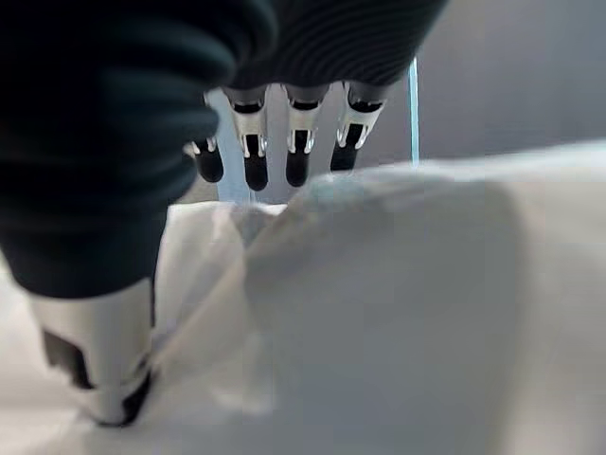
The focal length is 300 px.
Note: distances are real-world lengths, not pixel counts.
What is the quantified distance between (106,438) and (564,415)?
138 millimetres

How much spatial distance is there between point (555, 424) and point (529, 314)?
1.36 inches

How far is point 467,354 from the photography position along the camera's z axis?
3.84 inches

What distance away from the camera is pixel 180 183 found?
6.5cm

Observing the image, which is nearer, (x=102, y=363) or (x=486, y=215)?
(x=102, y=363)

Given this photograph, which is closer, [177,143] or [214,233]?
[177,143]

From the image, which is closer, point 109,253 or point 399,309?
point 109,253

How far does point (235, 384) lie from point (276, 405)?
0.015 meters

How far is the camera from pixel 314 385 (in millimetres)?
93

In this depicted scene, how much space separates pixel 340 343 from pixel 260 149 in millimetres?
122

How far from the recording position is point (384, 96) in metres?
0.113

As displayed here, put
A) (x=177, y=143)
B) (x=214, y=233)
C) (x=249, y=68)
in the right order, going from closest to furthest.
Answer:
(x=177, y=143), (x=249, y=68), (x=214, y=233)

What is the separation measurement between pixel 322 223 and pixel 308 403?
71mm

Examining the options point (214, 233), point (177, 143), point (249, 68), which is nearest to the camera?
point (177, 143)

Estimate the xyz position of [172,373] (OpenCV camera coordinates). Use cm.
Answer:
(-4.1, 4.3, 10.0)

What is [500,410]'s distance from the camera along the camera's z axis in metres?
0.089

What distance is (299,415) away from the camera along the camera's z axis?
8.8 cm

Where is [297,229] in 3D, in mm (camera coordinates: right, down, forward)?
(1, -6, 130)

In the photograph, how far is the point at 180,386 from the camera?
98 mm

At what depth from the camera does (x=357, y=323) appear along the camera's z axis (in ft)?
0.340

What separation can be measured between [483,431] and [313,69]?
4.57 inches

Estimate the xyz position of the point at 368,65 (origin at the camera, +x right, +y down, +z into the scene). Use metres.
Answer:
(0.022, -0.054, 0.090)

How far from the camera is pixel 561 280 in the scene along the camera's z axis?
0.371ft
